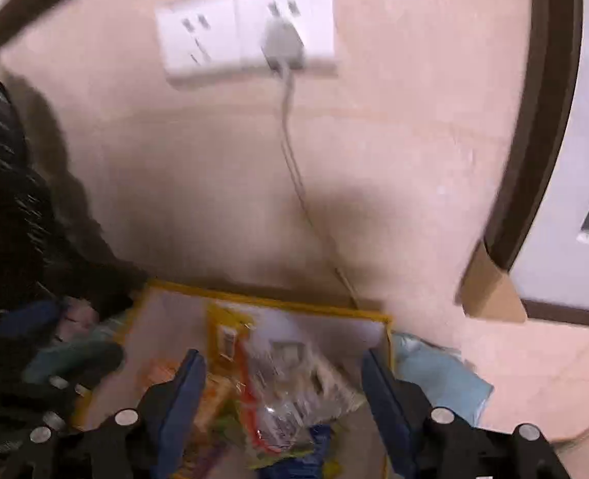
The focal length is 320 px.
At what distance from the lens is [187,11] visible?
229 mm

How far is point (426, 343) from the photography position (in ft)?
1.435

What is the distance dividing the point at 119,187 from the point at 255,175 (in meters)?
0.212

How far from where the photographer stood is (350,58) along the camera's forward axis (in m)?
0.238

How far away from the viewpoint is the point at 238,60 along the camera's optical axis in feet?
0.840

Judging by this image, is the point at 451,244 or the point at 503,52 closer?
the point at 503,52

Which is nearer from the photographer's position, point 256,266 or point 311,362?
point 311,362

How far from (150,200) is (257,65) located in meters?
0.237

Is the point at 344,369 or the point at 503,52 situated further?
the point at 344,369

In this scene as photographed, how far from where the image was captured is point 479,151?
0.255 metres

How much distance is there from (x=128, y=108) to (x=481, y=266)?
437 mm

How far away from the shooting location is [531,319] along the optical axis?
0.296 meters

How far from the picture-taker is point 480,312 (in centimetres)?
30.6

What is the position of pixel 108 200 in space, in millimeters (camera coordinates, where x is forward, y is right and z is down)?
(417, -278, -66)

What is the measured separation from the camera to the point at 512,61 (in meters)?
0.192

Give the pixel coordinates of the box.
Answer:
(379,453)

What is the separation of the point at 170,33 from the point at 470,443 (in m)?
0.358

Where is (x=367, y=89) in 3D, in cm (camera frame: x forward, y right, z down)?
(25.2, 6.5, -13.4)
